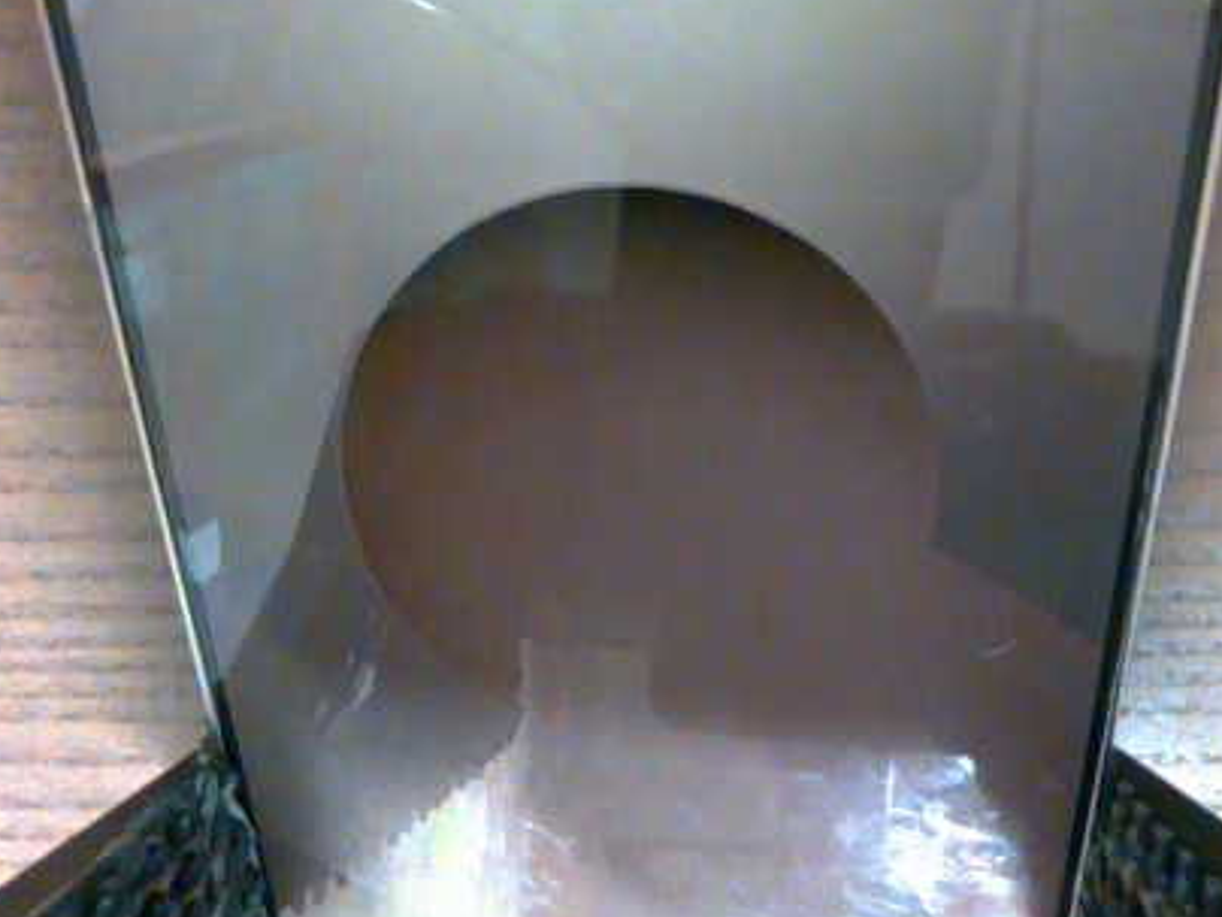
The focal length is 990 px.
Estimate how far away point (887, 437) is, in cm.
7.7
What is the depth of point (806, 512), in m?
0.079
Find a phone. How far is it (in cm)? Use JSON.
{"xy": [648, 225], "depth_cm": 7.2}
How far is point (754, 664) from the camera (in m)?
0.084
